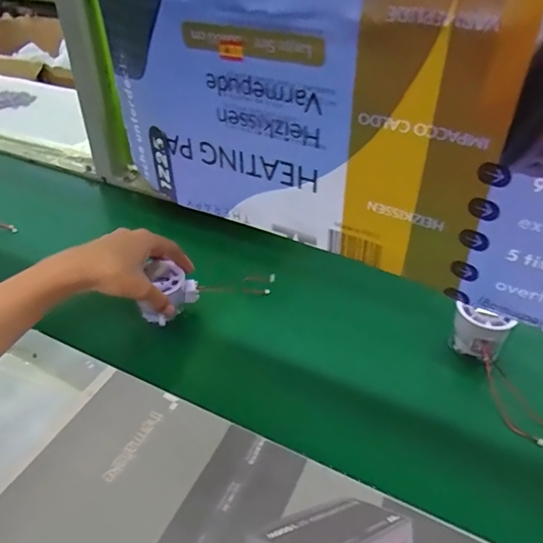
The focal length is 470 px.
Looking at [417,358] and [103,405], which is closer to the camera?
[103,405]

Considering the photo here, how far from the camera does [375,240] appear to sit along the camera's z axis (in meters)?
0.219

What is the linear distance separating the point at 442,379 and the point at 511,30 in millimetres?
444

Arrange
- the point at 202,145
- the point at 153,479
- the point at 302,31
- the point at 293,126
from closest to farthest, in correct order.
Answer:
the point at 302,31 < the point at 293,126 < the point at 202,145 < the point at 153,479

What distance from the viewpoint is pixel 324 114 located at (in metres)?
0.197

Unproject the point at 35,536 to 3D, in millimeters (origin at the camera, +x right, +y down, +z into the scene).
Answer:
(-169, 191, 338)

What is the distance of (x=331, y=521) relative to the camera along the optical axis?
1.127 ft

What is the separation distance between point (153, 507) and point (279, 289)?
290 mm

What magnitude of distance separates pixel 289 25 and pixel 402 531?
334mm

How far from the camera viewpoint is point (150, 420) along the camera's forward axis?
0.408 meters

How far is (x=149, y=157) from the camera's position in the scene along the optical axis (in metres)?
0.281

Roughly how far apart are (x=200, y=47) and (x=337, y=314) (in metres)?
0.402

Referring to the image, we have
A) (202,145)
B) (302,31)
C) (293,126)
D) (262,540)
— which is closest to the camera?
(302,31)

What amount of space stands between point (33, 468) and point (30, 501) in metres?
0.027

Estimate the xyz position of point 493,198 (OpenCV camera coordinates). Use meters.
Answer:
(0.083, -0.027, 0.176)

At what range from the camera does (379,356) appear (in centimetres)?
54.7

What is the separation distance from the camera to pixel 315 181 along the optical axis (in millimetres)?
219

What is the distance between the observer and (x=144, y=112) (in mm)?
260

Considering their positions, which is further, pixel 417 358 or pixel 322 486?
pixel 417 358

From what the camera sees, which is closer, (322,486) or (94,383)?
(322,486)

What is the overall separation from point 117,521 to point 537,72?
37.3 cm

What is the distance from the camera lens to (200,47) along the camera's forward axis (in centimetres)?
21.0

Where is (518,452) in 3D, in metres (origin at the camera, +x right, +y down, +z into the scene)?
(0.259, 0.189, 0.493)
